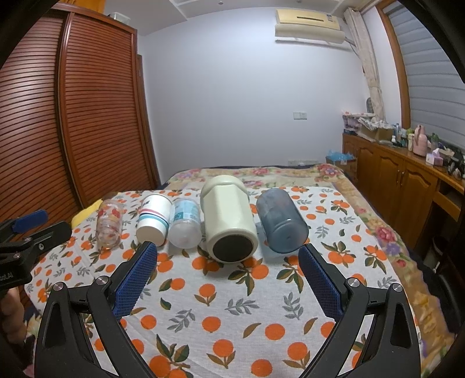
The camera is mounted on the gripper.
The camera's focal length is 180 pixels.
Question: How wide is the cream mug where the fingers would close on it, in mm?
Answer: Best guess: 69 mm.

Question: Camera-to-cream mug range, in mm?
Answer: Maybe 233 mm.

